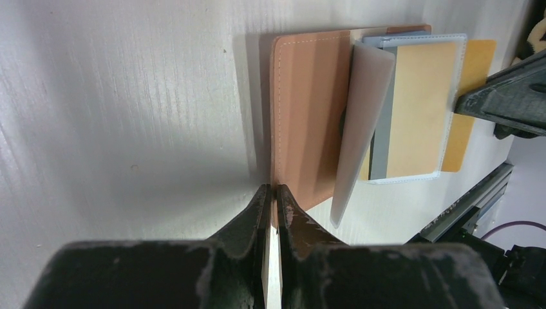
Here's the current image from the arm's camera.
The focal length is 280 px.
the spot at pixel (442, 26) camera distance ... 22.3 cm
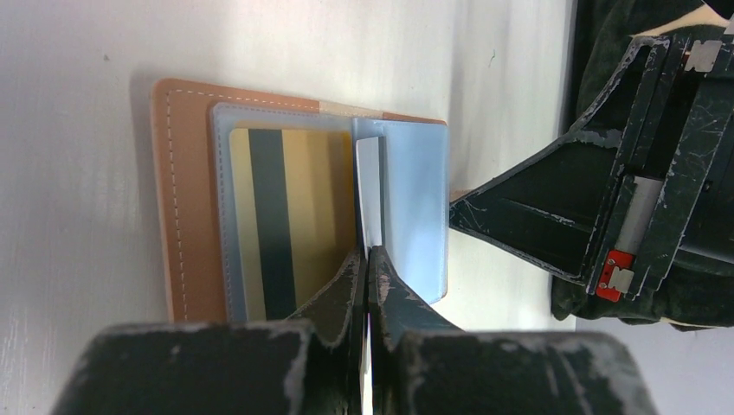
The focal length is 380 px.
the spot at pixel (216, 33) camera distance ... 11.2 cm
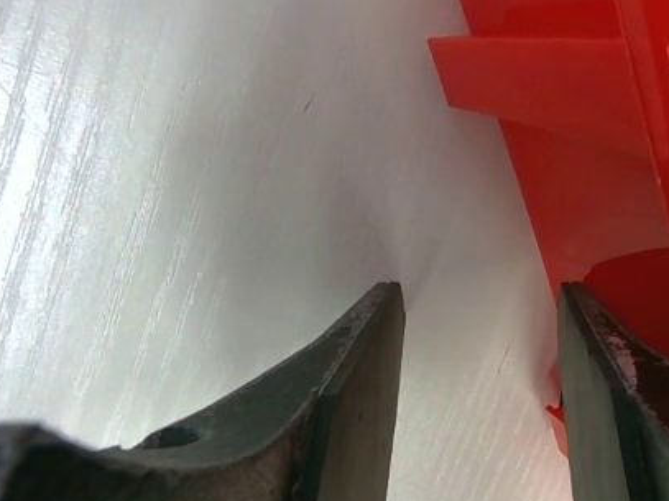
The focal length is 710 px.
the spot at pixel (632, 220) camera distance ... 10.9 cm
